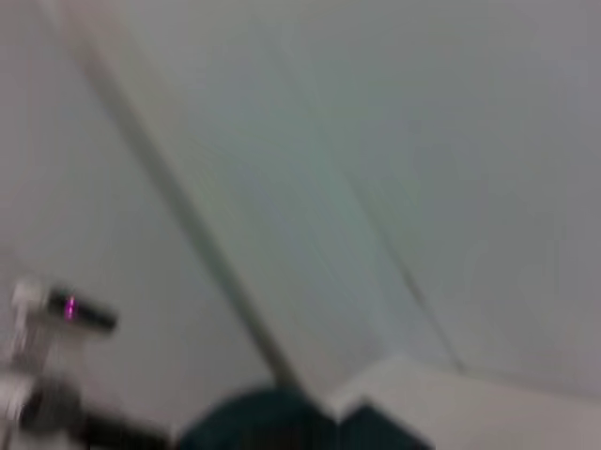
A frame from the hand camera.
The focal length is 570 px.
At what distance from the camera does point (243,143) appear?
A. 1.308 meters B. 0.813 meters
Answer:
B. 0.813 meters
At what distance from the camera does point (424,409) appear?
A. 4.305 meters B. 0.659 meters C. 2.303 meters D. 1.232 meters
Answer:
B. 0.659 meters
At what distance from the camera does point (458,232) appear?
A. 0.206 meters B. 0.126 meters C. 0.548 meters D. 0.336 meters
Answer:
C. 0.548 meters
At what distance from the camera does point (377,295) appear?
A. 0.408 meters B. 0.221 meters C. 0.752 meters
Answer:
C. 0.752 meters
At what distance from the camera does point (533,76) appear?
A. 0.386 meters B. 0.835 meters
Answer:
A. 0.386 meters
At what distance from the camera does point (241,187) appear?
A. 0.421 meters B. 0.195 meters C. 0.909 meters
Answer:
C. 0.909 meters
